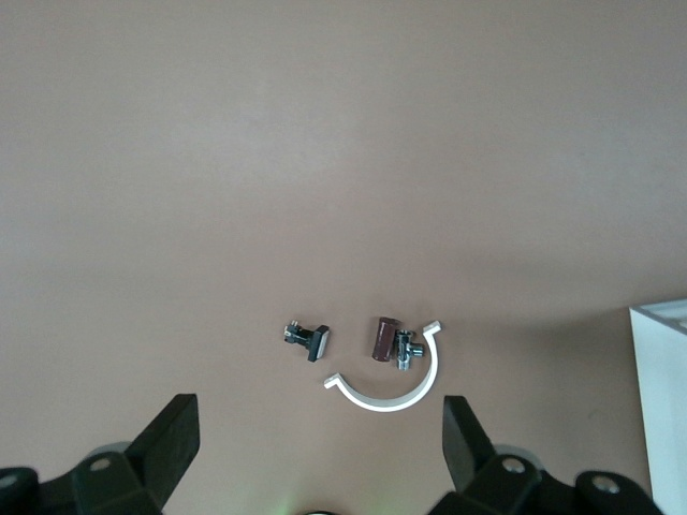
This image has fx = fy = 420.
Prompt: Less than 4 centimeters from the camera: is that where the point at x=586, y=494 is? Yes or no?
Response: No

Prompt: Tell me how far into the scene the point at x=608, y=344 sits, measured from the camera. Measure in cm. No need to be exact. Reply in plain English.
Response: 60 centimeters or so.

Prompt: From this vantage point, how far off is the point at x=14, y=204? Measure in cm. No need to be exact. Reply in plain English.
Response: Roughly 67 centimeters.

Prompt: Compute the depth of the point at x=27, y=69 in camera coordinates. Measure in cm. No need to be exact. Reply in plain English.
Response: Approximately 63 centimeters.

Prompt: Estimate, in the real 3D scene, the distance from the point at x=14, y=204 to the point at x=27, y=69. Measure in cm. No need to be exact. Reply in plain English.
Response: I get 21 centimeters.

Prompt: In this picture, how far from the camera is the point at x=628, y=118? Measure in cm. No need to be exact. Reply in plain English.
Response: Maybe 55 centimeters.

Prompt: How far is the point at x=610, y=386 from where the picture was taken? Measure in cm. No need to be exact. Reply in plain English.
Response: 61 centimeters.

